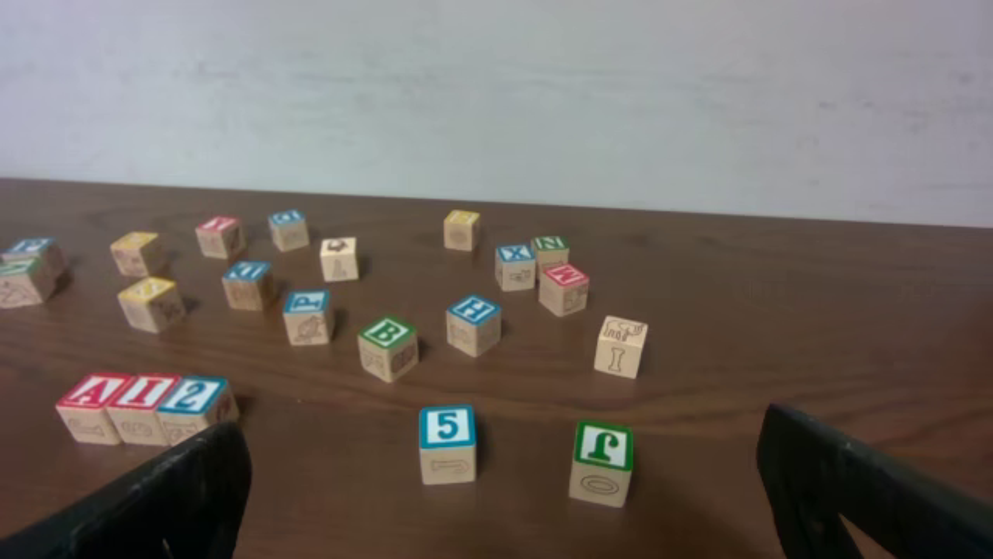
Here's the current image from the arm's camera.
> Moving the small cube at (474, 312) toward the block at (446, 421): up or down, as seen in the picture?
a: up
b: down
b
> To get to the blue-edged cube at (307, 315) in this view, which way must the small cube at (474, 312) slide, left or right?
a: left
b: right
a
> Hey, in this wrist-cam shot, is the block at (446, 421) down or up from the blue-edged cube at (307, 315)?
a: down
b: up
a
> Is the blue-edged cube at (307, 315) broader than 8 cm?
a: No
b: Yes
a
